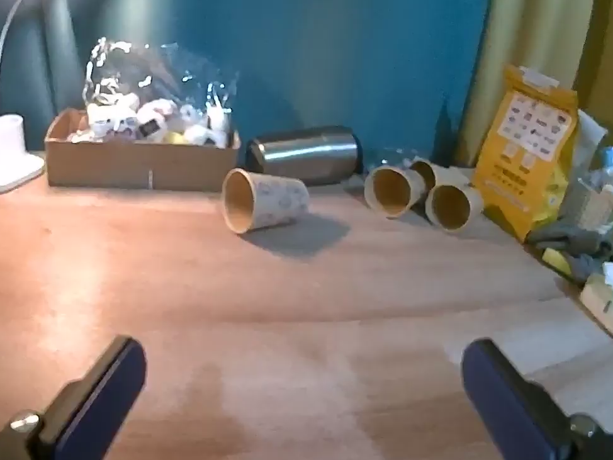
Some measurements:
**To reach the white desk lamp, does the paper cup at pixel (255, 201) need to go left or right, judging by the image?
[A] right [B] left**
B

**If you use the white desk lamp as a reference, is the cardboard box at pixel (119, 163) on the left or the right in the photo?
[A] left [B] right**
B

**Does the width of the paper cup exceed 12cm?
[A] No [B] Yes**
A

